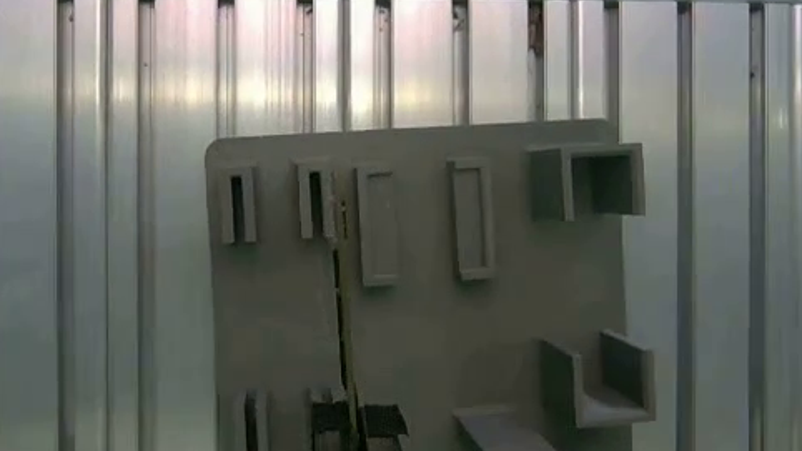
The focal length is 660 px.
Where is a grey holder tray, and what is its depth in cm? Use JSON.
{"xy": [485, 247], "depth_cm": 31.9}
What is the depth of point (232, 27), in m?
0.337
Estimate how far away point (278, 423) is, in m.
0.325
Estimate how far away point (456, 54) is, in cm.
34.1
